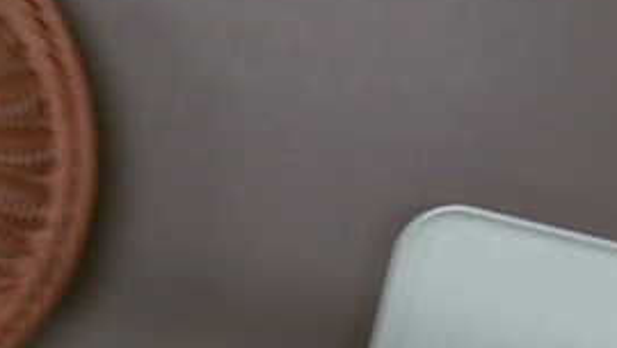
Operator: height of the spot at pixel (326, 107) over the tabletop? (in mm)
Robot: 0 millimeters
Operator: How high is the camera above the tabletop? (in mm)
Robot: 517 millimeters
